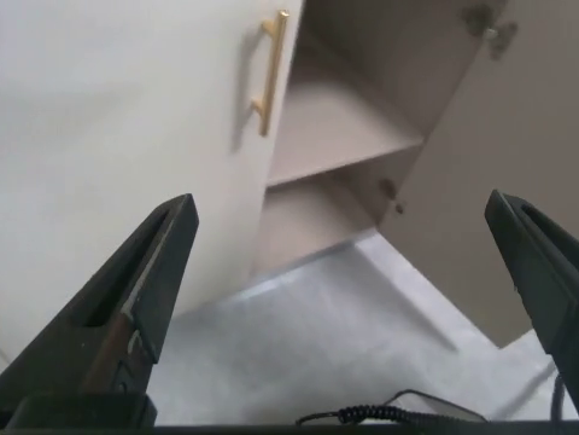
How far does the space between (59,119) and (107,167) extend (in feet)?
0.240

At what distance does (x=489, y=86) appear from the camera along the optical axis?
0.642 m

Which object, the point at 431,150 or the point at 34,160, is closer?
the point at 34,160

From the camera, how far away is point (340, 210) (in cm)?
104.9

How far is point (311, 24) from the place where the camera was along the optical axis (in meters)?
0.969

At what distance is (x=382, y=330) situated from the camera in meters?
0.959

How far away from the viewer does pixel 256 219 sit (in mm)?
663

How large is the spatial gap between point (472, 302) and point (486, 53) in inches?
20.51

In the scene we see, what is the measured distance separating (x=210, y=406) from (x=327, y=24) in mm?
881

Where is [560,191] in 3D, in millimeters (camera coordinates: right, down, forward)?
(443, -43, 609)

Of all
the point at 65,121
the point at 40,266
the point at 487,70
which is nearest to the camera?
the point at 65,121

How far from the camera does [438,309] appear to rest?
1023mm

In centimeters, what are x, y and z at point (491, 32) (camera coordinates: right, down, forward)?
(32.3, -29.7, 60.5)

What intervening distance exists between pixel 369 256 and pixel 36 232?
829 mm

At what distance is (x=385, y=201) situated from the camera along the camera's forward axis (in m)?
0.954

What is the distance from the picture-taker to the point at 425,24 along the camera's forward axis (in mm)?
712

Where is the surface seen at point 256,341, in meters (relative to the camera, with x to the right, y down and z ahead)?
(-0.074, 0.278, 0.884)

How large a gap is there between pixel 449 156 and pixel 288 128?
1.053 ft

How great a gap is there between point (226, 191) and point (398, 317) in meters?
0.639

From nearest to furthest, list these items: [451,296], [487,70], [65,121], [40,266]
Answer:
[65,121] < [40,266] < [487,70] < [451,296]

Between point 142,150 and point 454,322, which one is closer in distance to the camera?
point 142,150

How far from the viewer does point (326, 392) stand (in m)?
0.843

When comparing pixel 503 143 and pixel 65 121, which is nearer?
pixel 65 121
